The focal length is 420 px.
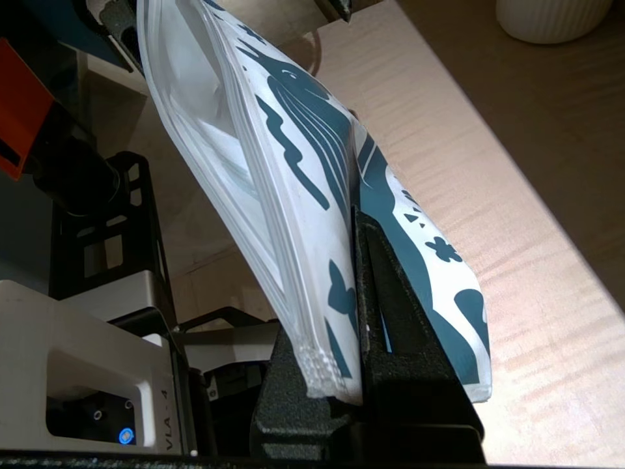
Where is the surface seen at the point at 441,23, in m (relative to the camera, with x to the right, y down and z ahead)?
(0.127, -0.208, 0.412)

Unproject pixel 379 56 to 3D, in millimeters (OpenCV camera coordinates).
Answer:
(66, -176, 412)

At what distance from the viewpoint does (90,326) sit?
358mm

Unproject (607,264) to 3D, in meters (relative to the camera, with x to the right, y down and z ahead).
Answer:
(0.189, 0.019, 0.269)

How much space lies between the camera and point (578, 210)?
0.290 metres

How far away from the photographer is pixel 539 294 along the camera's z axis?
27.1 centimetres

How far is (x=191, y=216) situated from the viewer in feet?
4.649

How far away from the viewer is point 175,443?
425 millimetres

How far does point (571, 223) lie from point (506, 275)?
0.195 ft

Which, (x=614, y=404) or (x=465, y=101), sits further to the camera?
(x=465, y=101)

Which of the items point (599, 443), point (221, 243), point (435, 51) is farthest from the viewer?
point (221, 243)

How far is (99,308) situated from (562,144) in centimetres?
51.4

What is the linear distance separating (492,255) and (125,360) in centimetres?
33.7

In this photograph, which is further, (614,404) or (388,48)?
(388,48)

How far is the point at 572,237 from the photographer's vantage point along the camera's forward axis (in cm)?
28.3

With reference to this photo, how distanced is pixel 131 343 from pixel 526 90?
16.95 inches

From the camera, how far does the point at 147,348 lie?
17.57 inches

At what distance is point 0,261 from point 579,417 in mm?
1197

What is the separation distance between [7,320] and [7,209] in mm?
946

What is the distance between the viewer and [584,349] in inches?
9.83

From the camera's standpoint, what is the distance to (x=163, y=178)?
5.038 ft

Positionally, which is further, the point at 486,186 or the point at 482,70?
the point at 482,70

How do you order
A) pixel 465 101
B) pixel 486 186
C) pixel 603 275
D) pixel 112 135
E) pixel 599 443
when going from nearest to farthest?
pixel 599 443, pixel 603 275, pixel 486 186, pixel 465 101, pixel 112 135
